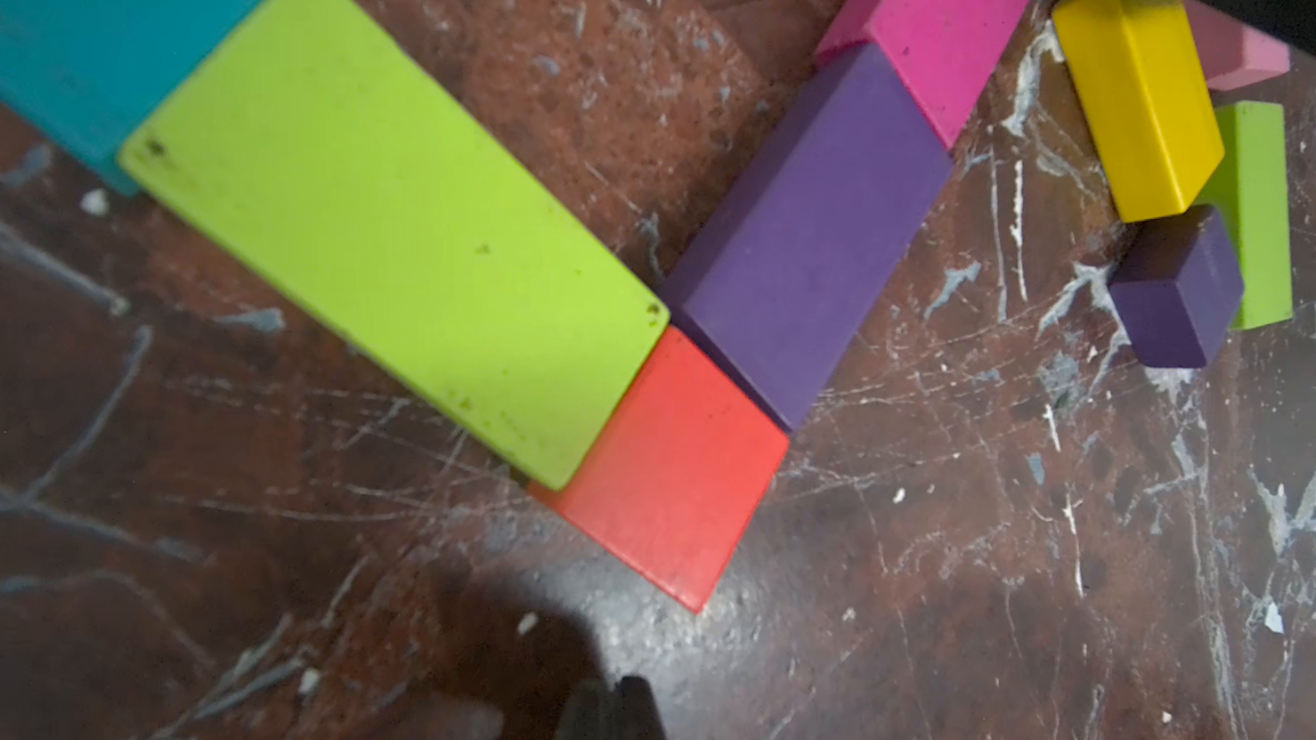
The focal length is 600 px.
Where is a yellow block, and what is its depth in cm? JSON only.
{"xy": [1124, 28], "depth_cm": 14.2}
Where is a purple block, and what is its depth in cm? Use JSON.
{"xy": [773, 288], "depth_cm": 9.5}
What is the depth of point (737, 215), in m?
0.096
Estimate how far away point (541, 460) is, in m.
0.079
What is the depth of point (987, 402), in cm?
14.3
